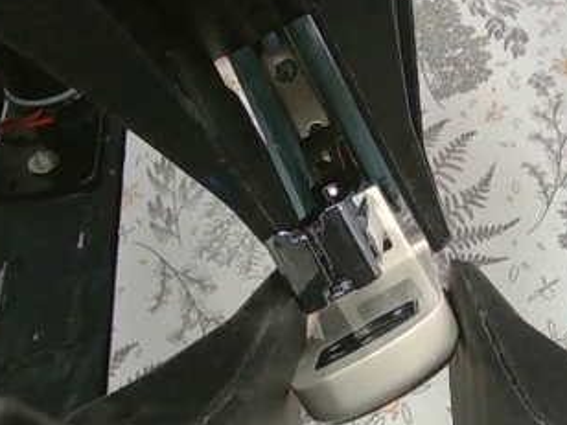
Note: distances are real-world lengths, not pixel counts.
[request] What is the distance between the spot at pixel [470, 251] and the spot at pixel [10, 313], measured point to point? Roughly is fine.
[reply] Approx. 26 centimeters.
[request] depth of the spot at pixel [543, 232]
Roughly is fine.
[reply] Approx. 39 centimeters.
[request] does the spot at pixel [466, 168] sit closer to the lens than the spot at pixel [381, 137] does
Yes or no?
[reply] No.
[request] The spot at pixel [10, 313] — depth? Roughly is fine.
[reply] Approx. 43 centimeters.
[request] What's the z-distance of the spot at pixel [273, 367] from the camera? Roughly is fine.
[reply] Approx. 9 centimeters.
